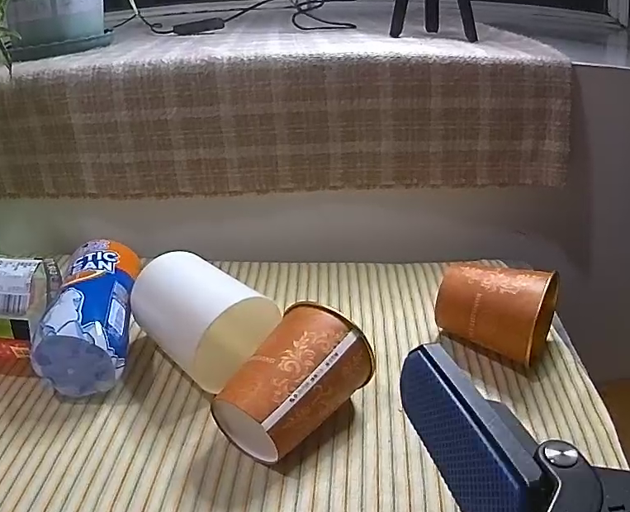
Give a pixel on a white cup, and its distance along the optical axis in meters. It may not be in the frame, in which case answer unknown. (x=201, y=316), 0.313 meters
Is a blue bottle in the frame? yes
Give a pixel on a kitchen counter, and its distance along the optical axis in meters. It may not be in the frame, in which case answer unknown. unknown
